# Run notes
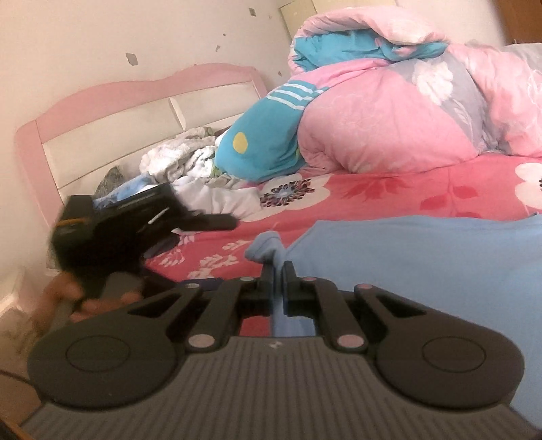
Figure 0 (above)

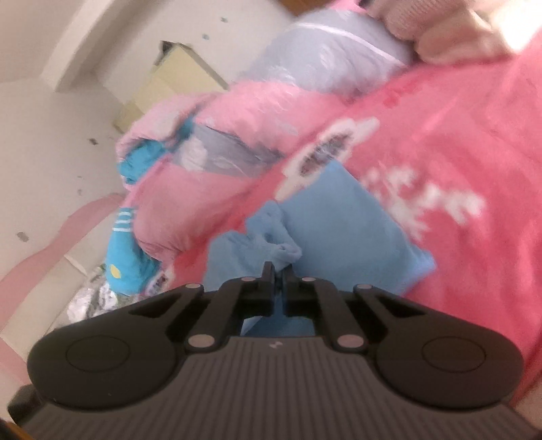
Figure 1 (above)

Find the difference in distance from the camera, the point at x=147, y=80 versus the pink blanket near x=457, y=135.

About 1.744 m.

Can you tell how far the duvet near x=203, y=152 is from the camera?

About 0.624 m.

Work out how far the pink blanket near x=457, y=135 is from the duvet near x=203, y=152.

About 0.568 m.

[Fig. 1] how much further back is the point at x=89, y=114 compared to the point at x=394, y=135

About 1.607 m.

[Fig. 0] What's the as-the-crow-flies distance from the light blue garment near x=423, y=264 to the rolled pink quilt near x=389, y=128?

About 0.313 m.

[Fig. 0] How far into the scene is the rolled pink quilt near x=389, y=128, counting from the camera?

About 0.446 m.

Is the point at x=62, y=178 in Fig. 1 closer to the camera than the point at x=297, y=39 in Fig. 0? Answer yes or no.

No.

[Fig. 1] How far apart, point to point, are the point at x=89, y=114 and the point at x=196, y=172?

About 2.284 m.

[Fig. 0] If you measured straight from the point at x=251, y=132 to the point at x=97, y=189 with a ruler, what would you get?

About 0.591 m.

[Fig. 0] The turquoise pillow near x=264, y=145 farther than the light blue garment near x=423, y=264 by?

About 0.383 m.

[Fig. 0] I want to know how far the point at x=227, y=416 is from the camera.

About 0.033 m.

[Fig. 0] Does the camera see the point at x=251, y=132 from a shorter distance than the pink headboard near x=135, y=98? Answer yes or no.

Yes.

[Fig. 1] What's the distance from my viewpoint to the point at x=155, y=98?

About 2.015 m.

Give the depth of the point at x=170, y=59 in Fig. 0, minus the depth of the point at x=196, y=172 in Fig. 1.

0.489 m.

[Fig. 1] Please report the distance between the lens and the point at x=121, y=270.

About 0.715 m.

